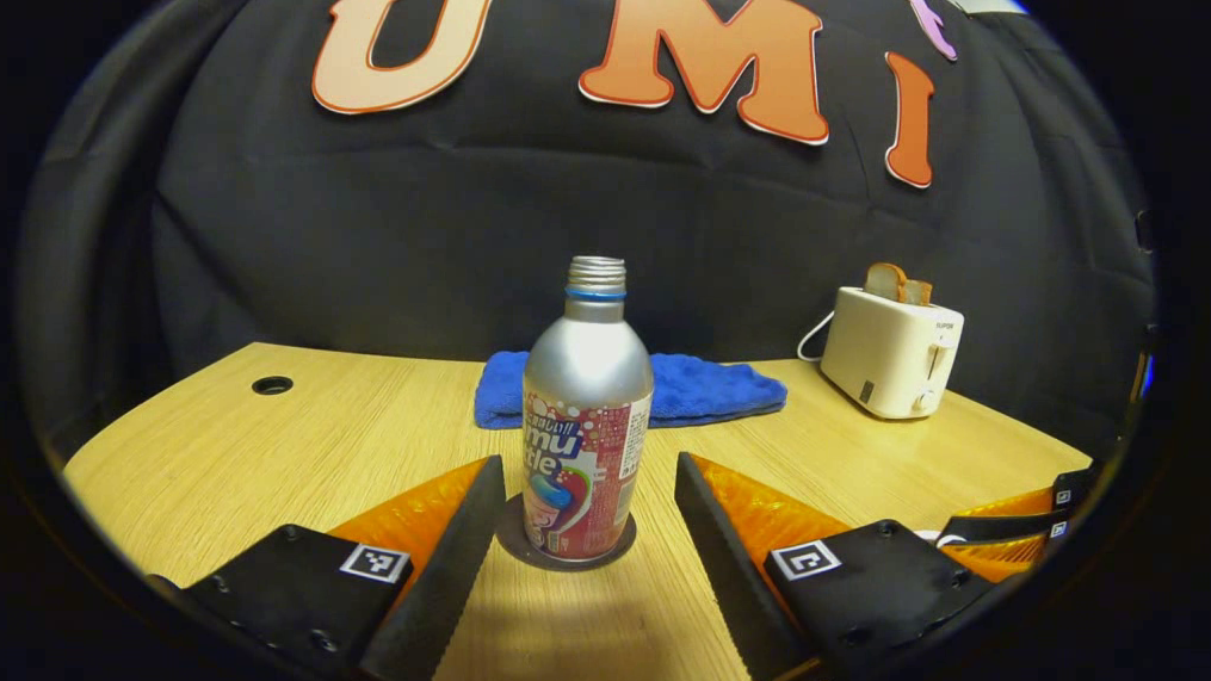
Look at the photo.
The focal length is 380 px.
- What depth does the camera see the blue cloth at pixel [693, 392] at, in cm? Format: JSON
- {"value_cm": 36.0}
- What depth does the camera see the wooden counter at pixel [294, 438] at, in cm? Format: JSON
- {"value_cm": 23.5}
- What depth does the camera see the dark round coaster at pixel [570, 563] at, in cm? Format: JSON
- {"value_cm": 16.0}
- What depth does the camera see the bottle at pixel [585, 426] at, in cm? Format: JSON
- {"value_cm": 13.9}
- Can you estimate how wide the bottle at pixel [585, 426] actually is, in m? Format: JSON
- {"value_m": 0.052}
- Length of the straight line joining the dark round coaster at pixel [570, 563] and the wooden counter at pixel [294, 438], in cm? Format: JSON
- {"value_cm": 25.0}
